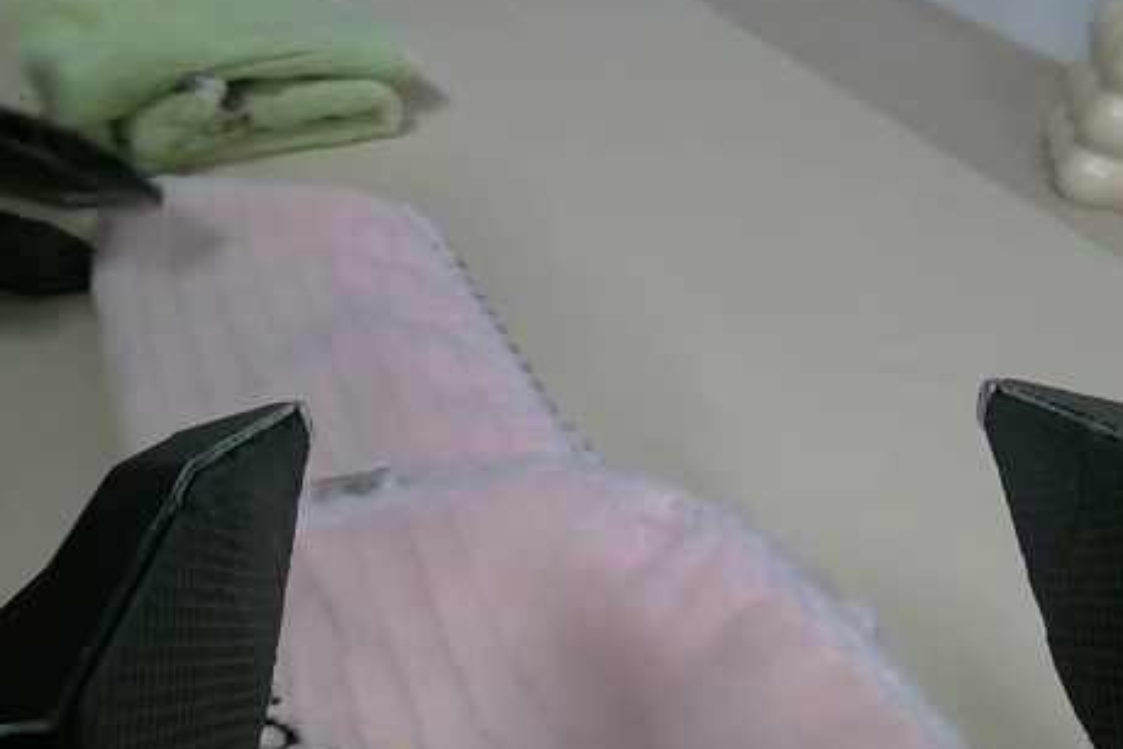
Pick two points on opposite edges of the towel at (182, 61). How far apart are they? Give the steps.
Actual size: about 15.3 cm
Edge pixels: (26, 69), (404, 50)
Size in pixels = sqrt((404 - 26)^2 + (69 - 50)^2) = 378 px
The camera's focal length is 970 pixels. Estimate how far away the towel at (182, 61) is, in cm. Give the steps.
Distance from the camera = focal length * actual size / size in pixels = 970 * 15.3 / 378 = 39.3 cm
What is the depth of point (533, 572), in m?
0.226
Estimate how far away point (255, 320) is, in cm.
31.3
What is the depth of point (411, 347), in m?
0.310
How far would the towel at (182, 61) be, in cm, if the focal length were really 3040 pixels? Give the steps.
Distance from the camera = focal length * actual size / size in pixels = 3040 * 15.3 / 378 = 123.0 cm
